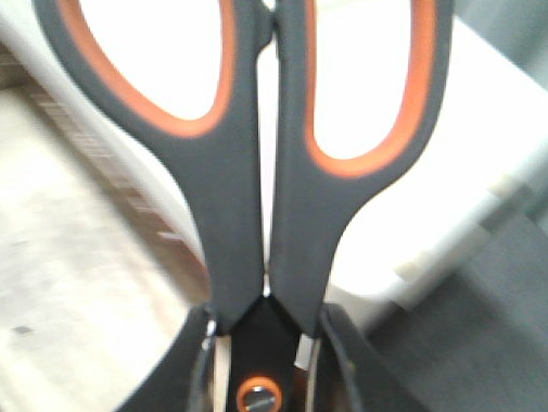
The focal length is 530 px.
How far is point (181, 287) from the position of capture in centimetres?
36.0

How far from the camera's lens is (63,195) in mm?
378

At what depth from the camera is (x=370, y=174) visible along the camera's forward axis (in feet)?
0.37

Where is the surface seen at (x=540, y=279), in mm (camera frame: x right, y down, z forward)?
(295, 81, 600)

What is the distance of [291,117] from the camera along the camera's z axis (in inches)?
4.13

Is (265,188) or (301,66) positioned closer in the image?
(301,66)

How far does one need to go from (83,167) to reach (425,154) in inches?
9.67

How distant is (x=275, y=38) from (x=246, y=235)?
4.0 centimetres

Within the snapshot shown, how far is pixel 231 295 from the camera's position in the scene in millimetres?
109

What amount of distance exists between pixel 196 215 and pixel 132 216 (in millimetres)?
291

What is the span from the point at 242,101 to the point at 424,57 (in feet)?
0.13

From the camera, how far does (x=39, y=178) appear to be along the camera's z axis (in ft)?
1.25

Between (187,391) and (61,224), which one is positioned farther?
(61,224)

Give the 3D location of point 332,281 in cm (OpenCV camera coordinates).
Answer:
(3.1, 4.0, 28.6)

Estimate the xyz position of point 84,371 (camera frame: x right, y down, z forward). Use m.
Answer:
(-0.112, 0.098, 0.315)

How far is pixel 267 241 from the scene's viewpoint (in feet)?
0.39

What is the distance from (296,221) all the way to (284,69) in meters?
0.03

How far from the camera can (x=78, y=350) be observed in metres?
0.32

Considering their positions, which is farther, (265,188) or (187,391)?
(265,188)

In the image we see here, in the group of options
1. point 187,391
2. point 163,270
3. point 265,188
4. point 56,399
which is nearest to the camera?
point 187,391

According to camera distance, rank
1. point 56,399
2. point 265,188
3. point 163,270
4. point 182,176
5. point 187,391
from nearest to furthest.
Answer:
point 187,391, point 182,176, point 265,188, point 56,399, point 163,270

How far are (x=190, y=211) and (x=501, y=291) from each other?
21.21 inches

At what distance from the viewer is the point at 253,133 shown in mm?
104
